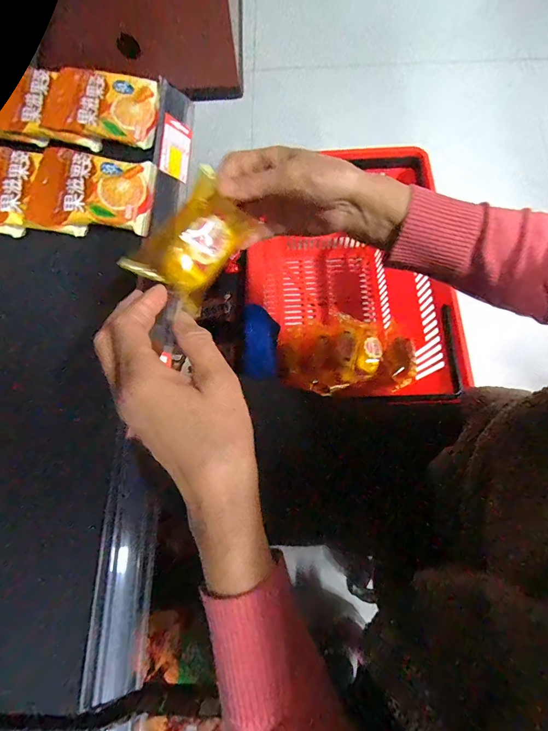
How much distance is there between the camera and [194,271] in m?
0.289

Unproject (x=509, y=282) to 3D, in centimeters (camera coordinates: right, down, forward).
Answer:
(21.5, -7.6, 31.3)

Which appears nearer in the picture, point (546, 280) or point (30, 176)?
point (546, 280)

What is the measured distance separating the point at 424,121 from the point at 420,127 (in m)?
0.019

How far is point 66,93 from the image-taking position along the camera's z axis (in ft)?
1.381

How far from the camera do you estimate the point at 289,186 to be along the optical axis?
29.6cm

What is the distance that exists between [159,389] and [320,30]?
911 millimetres

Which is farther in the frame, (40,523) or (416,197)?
(40,523)

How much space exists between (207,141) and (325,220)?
1019 millimetres

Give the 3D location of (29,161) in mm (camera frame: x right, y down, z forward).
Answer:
(-278, -232, 390)

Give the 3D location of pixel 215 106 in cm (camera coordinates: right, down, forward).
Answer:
(-17.2, -76.4, 101.2)

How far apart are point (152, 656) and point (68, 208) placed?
0.617 meters

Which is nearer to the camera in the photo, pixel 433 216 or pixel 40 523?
pixel 433 216

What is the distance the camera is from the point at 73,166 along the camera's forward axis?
1.263ft

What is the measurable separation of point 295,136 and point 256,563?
3.723ft

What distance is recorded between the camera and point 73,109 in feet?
1.354

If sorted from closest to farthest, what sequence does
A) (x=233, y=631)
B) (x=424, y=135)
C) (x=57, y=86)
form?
(x=233, y=631), (x=57, y=86), (x=424, y=135)

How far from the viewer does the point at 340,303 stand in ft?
2.618

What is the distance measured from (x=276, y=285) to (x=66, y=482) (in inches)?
21.96

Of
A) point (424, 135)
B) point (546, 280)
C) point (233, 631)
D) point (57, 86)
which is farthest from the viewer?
point (424, 135)

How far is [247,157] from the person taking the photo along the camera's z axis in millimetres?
325

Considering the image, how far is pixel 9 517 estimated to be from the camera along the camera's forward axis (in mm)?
421

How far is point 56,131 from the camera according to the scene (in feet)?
1.353
